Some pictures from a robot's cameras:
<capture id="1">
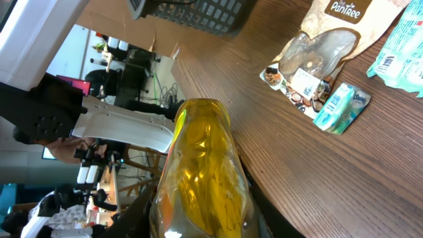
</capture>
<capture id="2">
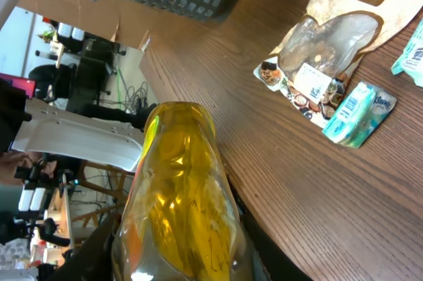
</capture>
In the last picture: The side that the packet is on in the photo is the right.
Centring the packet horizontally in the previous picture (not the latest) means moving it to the left.
